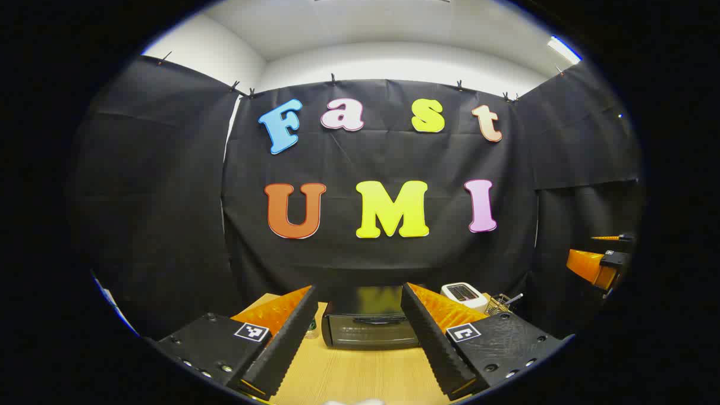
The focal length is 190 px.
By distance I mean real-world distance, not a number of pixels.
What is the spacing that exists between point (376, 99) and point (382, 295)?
1063 mm

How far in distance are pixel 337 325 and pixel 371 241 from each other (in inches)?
19.68

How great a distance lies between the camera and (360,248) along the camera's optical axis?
84.5 centimetres

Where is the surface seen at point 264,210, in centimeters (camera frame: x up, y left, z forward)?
(-4.2, 46.8, 85.1)

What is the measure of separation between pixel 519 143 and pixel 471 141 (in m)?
0.293

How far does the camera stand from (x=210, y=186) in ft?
2.348

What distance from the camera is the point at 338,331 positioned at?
1.268 feet

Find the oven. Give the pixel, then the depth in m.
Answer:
(371, 326), 0.390 m

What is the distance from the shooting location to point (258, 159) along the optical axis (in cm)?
87.6

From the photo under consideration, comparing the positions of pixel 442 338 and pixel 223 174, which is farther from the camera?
pixel 223 174

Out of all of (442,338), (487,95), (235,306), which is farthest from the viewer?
(487,95)

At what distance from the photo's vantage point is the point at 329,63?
1055 mm

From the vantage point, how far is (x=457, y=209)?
0.830 meters

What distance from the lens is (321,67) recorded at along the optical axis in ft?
3.479

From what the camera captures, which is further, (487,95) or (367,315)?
(487,95)

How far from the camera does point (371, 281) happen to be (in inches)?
31.96

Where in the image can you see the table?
[354,376]

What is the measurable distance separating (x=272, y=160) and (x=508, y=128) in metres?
1.311

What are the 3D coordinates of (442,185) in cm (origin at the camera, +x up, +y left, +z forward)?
(9.4, -40.7, 87.1)
